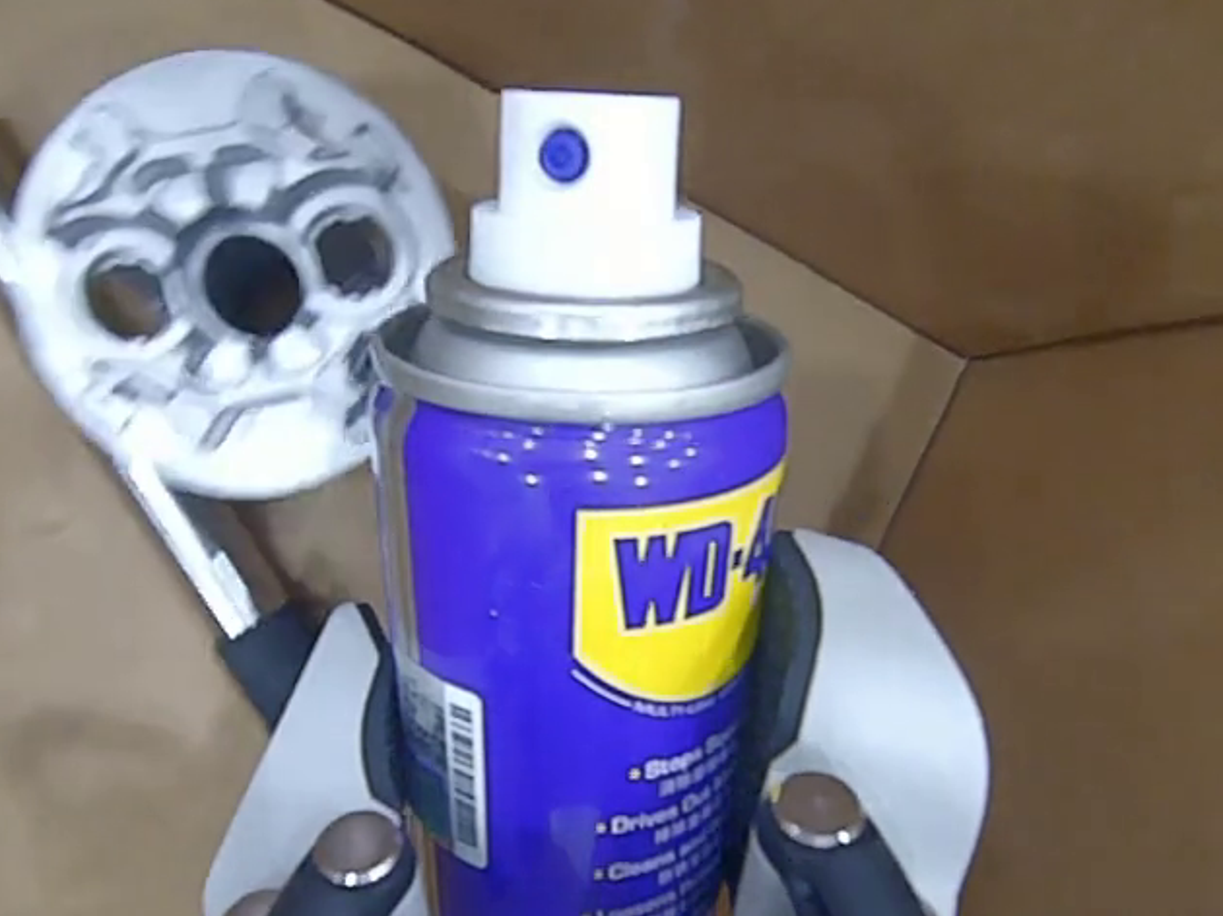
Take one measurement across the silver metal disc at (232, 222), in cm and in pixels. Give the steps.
Real size ≈ 6.2 cm
Edge pixels: (136, 457), (298, 62)
Size in pixels = sqrt((298 - 136)^2 + (457 - 62)^2) = 427 px
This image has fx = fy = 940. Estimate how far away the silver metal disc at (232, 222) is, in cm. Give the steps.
Depth = focal length * real size / size in pixels = 940 * 6.2 / 427 = 13.6 cm
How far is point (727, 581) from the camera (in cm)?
9.5
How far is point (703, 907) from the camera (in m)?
0.117
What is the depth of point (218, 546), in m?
0.170
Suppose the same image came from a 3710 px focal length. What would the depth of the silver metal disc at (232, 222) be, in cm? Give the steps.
Depth = focal length * real size / size in pixels = 3710 * 6.2 / 427 = 53.9 cm
